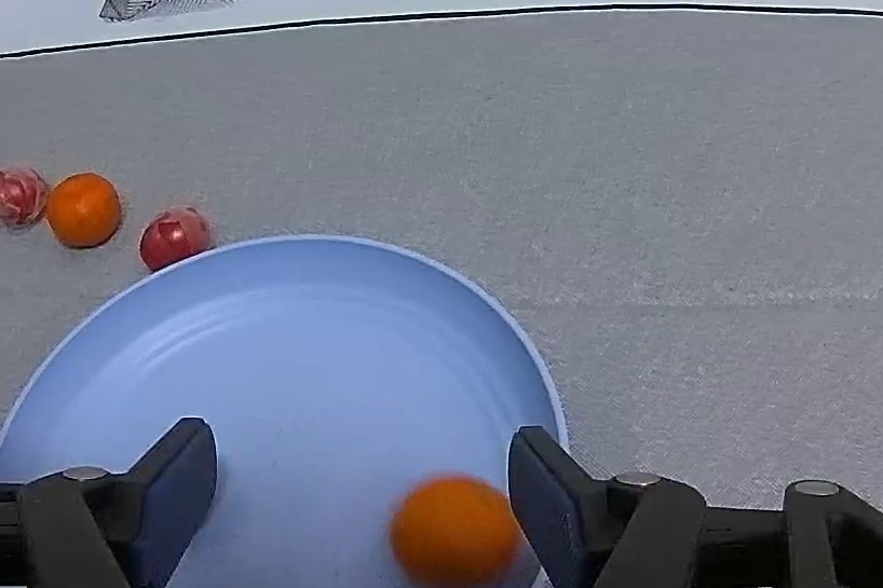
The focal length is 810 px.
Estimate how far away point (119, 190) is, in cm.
40.6
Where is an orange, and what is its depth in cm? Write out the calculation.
Pixel: (85, 212)
Opposite edges: (84, 174), (84, 247)
Apparent size = 247 - 174 = 73 px
Actual size ≈ 3.6 cm
Depth = focal length · actual size / apparent size = 810 · 3.6 / 73 = 39.9 cm
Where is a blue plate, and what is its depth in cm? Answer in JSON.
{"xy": [349, 372], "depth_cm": 29.5}
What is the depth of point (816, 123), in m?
0.343
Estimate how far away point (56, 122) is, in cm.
46.2
